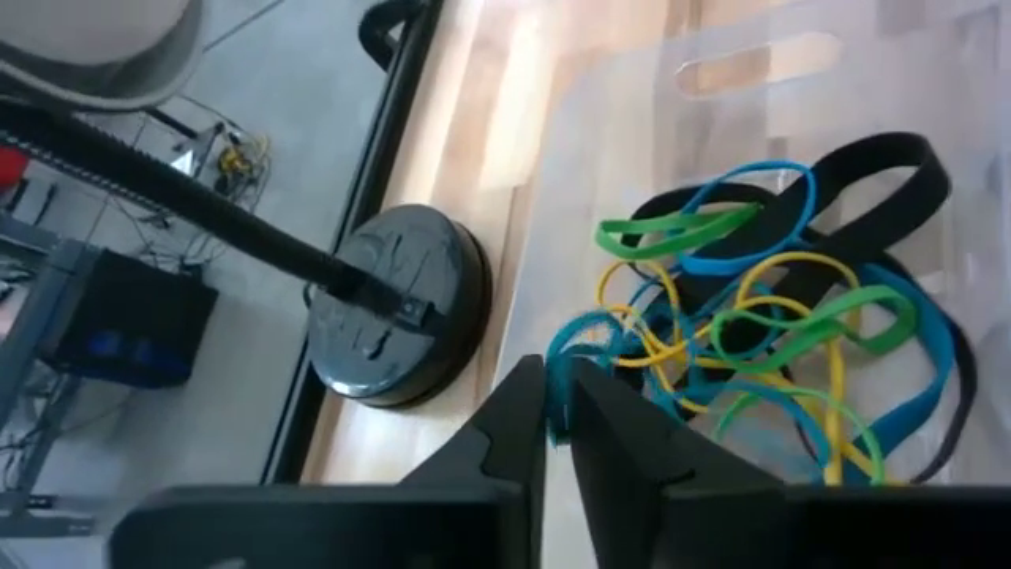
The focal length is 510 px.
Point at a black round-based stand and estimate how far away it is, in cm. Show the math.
Position in the image: (387, 364)
Edges: (355, 399), (448, 220)
Span in pixels = sqrt((448 - 355)**2 + (399 - 220)**2) = 202 px
Actual span ~ 11.5 cm
Depth = focal length * actual span / span in pixels = 510 * 11.5 / 202 = 29.0 cm
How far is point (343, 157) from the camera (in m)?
2.219
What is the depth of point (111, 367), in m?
2.010
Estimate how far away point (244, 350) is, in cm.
210.2
